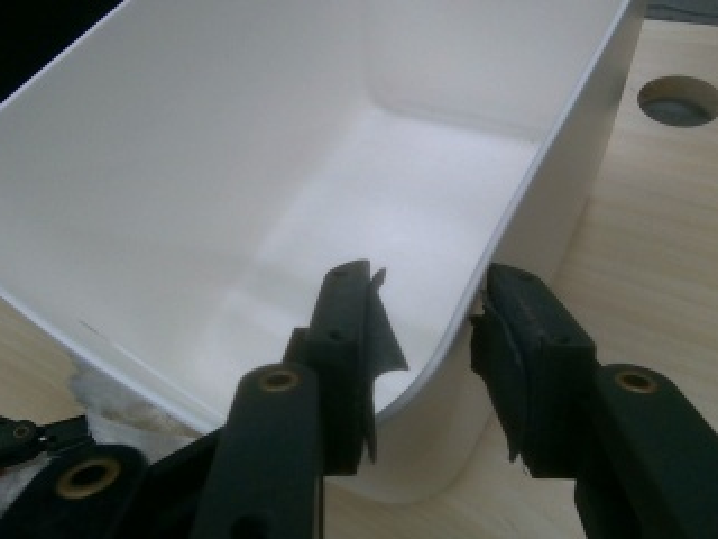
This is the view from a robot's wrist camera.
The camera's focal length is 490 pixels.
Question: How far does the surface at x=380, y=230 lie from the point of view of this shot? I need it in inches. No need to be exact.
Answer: around 11 inches

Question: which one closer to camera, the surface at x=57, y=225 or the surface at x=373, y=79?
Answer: the surface at x=57, y=225

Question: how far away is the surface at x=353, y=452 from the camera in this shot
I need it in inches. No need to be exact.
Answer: around 3 inches

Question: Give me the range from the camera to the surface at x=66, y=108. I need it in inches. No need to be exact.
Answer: around 8 inches

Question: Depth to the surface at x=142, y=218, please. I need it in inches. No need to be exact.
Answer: around 9 inches

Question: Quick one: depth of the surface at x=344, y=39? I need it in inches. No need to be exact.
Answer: around 12 inches

